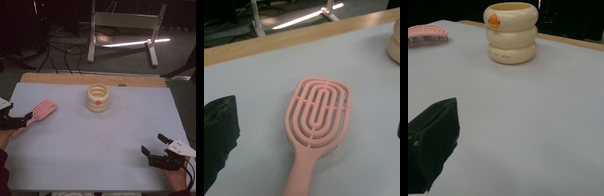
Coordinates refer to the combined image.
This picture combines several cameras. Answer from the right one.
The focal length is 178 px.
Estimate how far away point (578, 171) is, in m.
0.17
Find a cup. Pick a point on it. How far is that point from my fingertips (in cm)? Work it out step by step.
Where the fingertips would meet: pixel (530, 108), depth: about 11.2 cm
Cup: pixel (511, 33), depth: about 31.1 cm
Forward = object depth - fingertip depth = 31.1 - 11.2 = 19.9 cm
Right of the fingertips: about -1.8 cm
Down from the fingertips: about -12.0 cm
Distance = sqrt(forward^2 + right^2 + down^2) = sqrt(19.9^2 + (-1.8)^2 + (-12.0)^2) = 23.3 cm
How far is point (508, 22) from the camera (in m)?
0.30
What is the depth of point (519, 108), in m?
0.24
